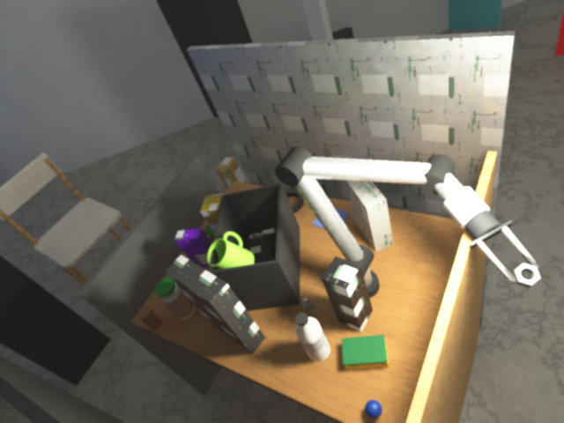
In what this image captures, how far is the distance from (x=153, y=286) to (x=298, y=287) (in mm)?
678

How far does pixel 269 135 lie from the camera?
151.7 cm

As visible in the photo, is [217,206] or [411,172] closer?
[411,172]

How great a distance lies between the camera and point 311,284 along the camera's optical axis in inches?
49.34

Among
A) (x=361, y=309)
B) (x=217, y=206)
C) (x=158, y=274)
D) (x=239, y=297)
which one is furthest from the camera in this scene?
(x=158, y=274)

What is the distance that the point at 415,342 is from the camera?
104.5cm

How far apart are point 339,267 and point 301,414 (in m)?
1.146

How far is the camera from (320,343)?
1027 millimetres

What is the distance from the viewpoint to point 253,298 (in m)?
1.199

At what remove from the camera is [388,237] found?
1232 millimetres

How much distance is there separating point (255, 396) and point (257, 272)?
1.116 meters

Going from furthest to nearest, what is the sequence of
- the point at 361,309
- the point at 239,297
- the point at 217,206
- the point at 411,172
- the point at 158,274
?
the point at 158,274, the point at 217,206, the point at 239,297, the point at 361,309, the point at 411,172

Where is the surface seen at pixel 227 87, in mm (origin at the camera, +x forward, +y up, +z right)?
(1427, 431, -189)

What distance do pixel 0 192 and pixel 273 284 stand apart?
1.944m

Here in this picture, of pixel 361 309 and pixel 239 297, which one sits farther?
pixel 239 297

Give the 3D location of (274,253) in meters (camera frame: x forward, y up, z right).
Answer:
(1.357, -0.139, -0.025)

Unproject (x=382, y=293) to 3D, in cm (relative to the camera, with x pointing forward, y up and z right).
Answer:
(116.3, -23.1, 28.6)

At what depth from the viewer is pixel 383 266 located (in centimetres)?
122.0

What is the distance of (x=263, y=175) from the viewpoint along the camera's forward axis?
173.7 centimetres

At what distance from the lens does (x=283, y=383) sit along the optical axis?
3.522 ft

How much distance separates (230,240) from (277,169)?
44.8 cm

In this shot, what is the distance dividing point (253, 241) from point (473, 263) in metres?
0.652

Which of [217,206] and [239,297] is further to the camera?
[217,206]
